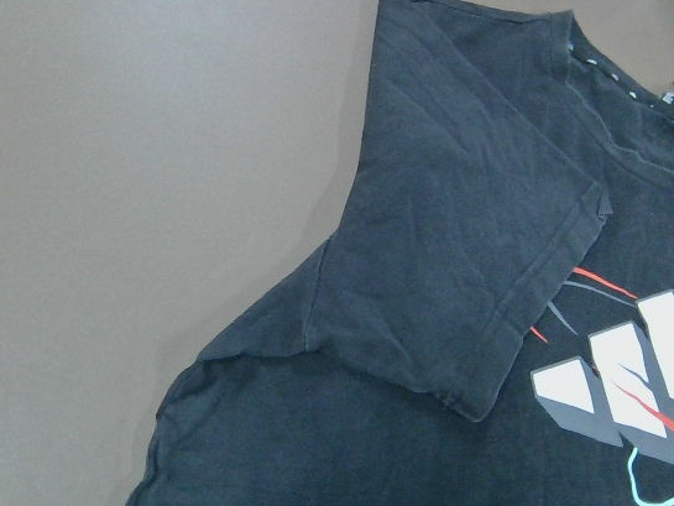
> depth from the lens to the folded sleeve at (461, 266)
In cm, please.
The camera sees the folded sleeve at (461, 266) at a depth of 32.4 centimetres.
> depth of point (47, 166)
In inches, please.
Along the camera's viewing axis, point (47, 166) is 11.0 inches out.
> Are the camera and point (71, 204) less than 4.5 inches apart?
no
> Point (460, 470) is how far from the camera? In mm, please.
Point (460, 470) sits 283 millimetres from the camera.
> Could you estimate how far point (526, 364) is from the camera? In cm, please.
The depth of point (526, 364) is 31.8 centimetres.
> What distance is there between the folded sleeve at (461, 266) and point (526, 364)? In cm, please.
The vector from the folded sleeve at (461, 266) to point (526, 364) has a length of 6.4 centimetres.
